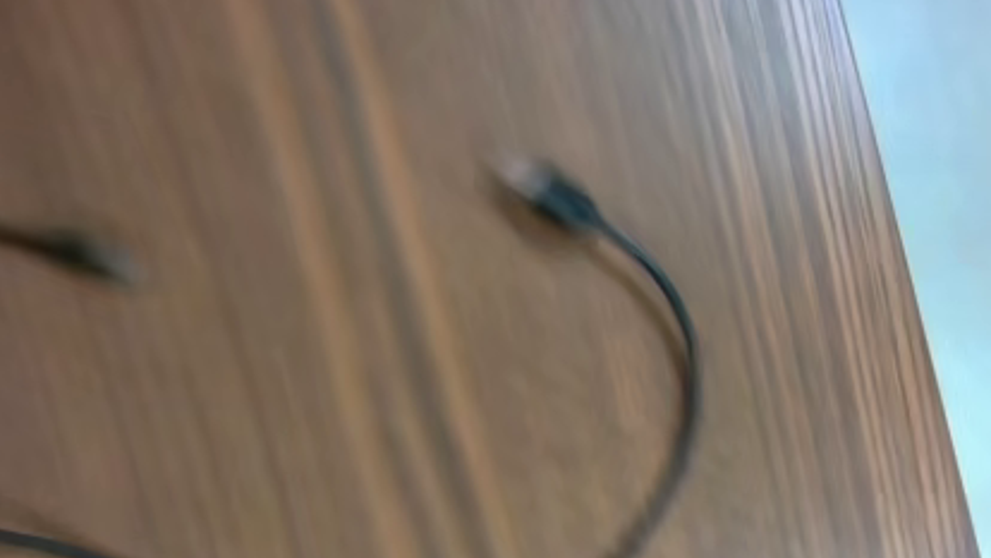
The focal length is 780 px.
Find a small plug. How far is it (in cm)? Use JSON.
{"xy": [532, 180], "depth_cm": 23.2}
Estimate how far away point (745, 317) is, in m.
0.235
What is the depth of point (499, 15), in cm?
23.0
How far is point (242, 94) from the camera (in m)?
0.228
